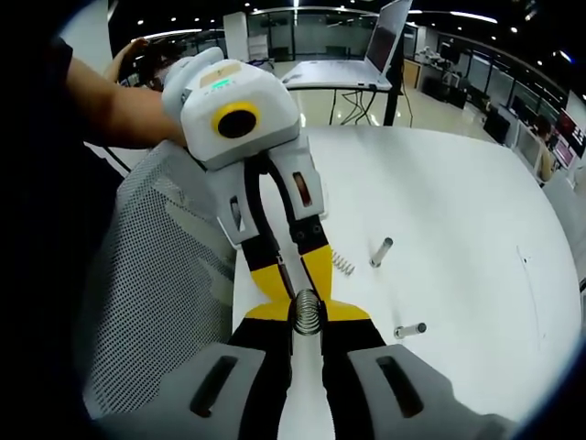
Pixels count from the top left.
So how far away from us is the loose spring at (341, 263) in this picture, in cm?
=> 25.5
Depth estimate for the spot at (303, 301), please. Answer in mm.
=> 119
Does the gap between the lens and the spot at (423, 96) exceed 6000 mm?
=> No
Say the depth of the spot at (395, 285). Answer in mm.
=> 229
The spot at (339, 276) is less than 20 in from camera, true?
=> Yes
